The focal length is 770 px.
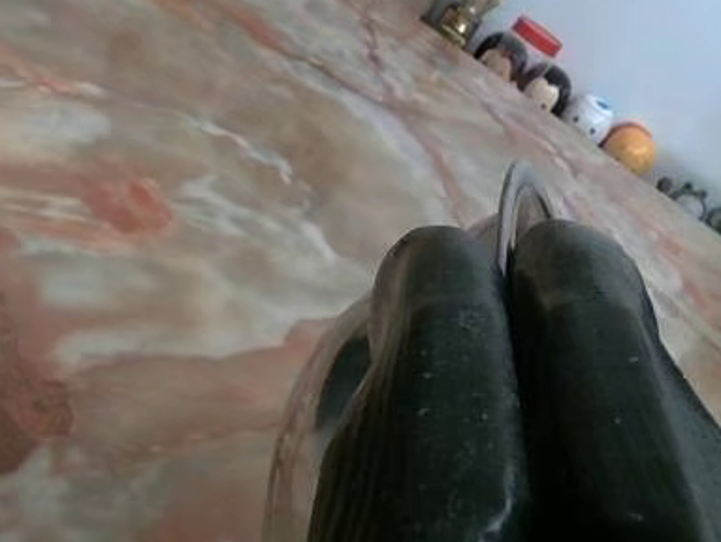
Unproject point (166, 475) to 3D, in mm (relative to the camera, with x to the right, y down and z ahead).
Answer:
(-55, 59, 230)

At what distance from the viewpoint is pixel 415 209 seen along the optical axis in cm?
46.2

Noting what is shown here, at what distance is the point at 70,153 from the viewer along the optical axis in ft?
1.070

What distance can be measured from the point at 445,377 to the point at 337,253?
1.025 feet

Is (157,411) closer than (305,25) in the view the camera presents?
Yes

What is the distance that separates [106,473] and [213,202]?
15.7 cm

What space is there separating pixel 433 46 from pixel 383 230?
1.498ft

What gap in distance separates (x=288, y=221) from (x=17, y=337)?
15.5 centimetres

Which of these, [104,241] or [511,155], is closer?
[104,241]

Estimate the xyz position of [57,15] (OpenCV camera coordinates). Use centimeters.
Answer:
(-15.9, -13.5, 41.5)

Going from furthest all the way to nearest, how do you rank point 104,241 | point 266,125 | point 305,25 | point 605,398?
1. point 305,25
2. point 266,125
3. point 104,241
4. point 605,398

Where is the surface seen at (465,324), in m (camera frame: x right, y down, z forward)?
(0.009, 0.005, 0.068)

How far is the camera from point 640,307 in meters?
0.075

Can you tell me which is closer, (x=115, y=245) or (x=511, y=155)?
(x=115, y=245)

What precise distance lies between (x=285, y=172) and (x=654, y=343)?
35.3 cm

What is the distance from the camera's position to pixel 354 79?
590 millimetres

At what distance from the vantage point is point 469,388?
0.202ft

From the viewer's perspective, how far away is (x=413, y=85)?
2.165 ft

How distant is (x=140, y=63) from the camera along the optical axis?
1.386ft

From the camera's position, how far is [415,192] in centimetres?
48.2

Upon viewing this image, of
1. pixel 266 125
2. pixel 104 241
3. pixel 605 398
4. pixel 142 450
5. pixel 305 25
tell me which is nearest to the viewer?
pixel 605 398

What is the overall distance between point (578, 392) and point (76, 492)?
18.3 centimetres

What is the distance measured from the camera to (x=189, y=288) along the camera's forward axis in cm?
29.8
